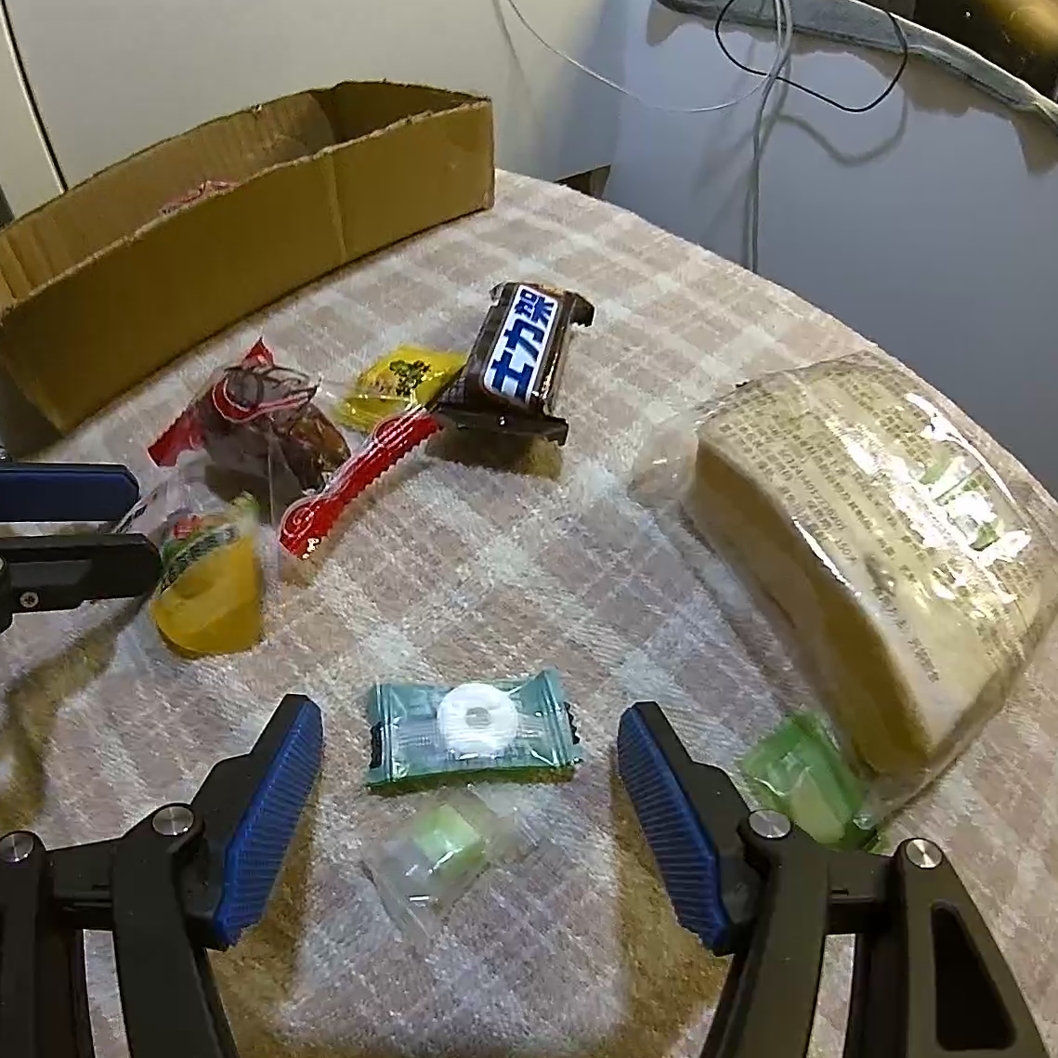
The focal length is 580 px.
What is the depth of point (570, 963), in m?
0.098
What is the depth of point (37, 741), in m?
0.125
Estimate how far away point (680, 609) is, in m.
0.143
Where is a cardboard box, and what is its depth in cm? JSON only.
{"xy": [226, 216], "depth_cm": 17.5}
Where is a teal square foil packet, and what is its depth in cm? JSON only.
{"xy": [499, 728], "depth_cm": 12.3}
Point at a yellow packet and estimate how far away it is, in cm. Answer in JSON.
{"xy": [411, 376], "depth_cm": 17.8}
